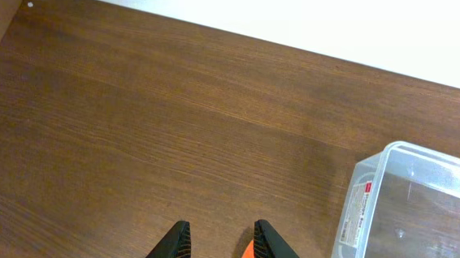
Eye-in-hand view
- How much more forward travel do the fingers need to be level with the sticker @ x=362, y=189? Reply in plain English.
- The forward distance from the fingertips along the tool axis to the sticker @ x=362, y=189 is 199 mm.
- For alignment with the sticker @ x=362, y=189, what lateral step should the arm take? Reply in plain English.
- The left/right displacement of the sticker @ x=362, y=189 relative to the tool tip is 173 mm right.
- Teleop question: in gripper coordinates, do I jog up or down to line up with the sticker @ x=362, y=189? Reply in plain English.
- In gripper coordinates, the vertical direction toward the sticker @ x=362, y=189 is down.
